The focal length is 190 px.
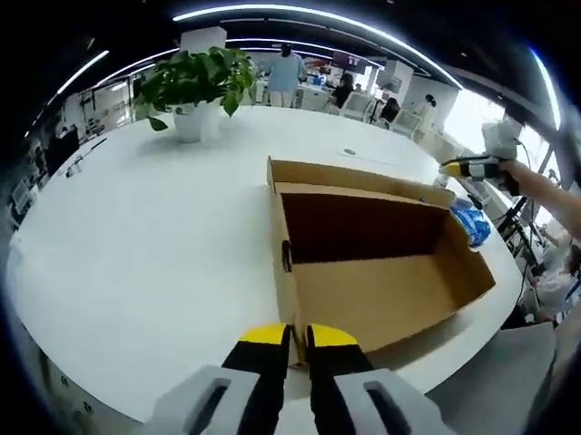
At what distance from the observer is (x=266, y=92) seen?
2.277 m

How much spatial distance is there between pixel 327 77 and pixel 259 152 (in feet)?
18.124

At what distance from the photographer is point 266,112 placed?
2.431ft

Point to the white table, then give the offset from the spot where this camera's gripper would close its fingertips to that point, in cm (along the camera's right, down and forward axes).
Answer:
(154, 227), offset (-22.4, -6.5, 11.2)

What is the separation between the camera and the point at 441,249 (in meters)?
0.272

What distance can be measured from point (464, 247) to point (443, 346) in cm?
15.7

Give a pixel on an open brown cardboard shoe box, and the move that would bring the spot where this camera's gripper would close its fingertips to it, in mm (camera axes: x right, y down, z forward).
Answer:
(380, 289), offset (108, 19, 103)

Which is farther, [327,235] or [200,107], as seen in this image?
[200,107]

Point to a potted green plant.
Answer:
(195,82)

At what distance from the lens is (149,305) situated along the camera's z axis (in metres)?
0.163

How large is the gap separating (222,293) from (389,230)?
22.6cm

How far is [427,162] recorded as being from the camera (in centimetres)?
72.8

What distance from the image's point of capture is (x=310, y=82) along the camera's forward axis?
408.0cm

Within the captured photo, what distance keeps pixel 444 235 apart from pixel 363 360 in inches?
11.97

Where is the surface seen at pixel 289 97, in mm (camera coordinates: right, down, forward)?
(-148, -1975, 2191)

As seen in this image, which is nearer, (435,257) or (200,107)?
(435,257)

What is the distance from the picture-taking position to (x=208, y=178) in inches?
13.18

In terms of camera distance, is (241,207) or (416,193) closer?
(241,207)

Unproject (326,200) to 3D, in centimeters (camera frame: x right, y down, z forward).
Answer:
(2.8, -3.7, 19.4)

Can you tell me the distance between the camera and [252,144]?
0.464 metres
